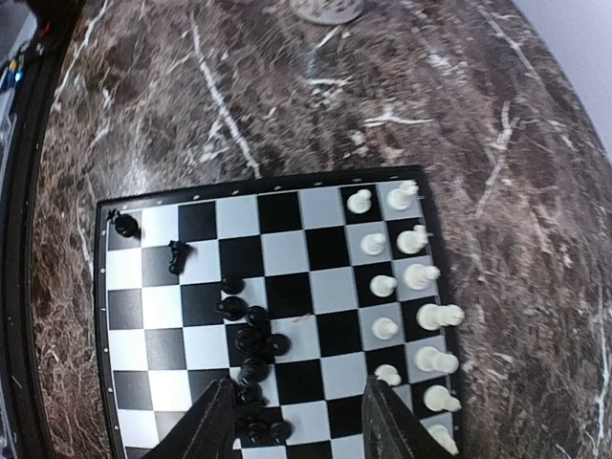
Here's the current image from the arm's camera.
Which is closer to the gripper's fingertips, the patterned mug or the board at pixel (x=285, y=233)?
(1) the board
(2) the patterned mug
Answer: (1) the board
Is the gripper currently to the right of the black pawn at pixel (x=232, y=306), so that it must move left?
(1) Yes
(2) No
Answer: (1) Yes
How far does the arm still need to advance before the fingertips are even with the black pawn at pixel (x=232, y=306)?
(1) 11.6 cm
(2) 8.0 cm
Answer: (1) 11.6 cm
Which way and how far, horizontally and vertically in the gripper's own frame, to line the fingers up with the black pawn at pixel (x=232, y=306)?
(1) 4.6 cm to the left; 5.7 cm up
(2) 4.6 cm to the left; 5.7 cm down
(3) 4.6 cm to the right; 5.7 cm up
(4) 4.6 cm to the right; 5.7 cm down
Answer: (2) 4.6 cm to the left; 5.7 cm down
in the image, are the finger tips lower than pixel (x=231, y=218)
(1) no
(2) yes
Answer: (2) yes
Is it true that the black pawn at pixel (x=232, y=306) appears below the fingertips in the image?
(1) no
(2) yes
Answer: (1) no
